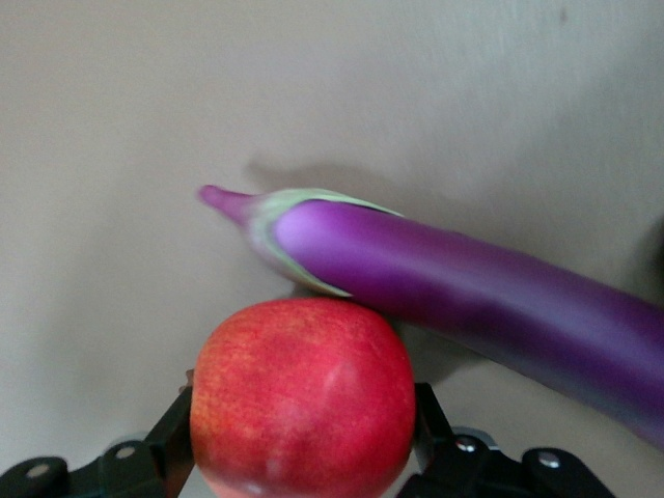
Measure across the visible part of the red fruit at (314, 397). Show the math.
Actual span: about 6.8 cm
Edges: (192, 397), (415, 397)
Apparent span = 415 - 192 = 223 px
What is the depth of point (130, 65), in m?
0.185
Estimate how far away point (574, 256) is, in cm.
15.1
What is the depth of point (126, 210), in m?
0.206
